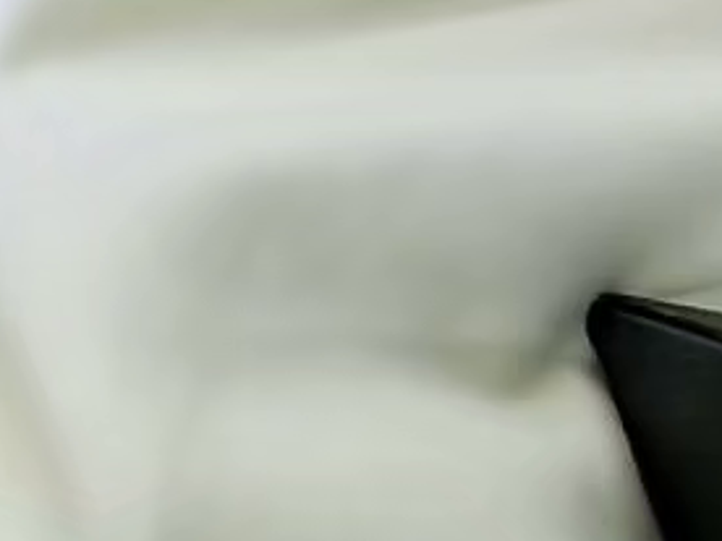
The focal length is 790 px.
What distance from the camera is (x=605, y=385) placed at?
8.9cm

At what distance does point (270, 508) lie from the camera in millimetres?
72

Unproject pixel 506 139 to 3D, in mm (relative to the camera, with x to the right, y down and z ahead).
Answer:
(16, -14, 90)

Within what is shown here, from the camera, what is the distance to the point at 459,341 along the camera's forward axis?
8.7 cm

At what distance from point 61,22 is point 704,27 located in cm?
8.0

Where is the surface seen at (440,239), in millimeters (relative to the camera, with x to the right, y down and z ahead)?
(8, -3, 87)

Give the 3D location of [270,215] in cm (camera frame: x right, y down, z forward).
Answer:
(-1.0, -0.6, 8.3)

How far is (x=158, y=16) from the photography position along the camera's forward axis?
0.340 feet

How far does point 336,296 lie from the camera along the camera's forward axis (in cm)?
8.4

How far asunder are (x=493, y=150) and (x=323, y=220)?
21mm

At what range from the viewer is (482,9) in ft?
0.344

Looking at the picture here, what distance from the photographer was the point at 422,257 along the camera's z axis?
3.40 inches

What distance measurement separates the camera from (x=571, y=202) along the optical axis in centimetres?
9.0

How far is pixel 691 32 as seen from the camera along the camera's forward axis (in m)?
0.100
